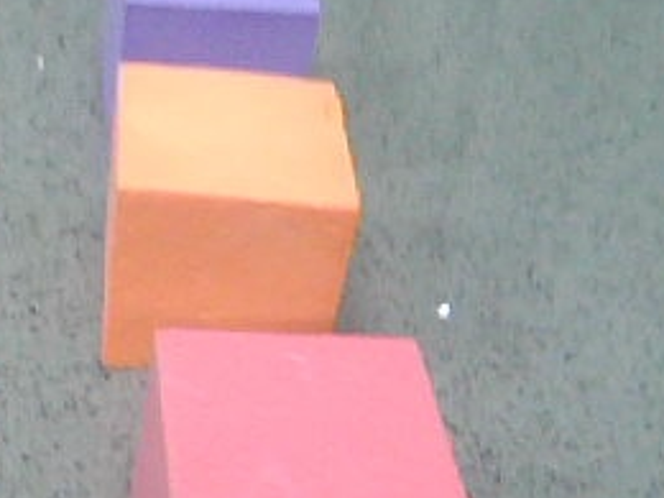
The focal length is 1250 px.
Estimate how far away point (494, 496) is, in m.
0.338
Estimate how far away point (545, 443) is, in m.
0.356
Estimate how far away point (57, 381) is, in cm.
35.1
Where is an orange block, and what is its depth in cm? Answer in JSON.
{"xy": [233, 208], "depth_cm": 31.7}
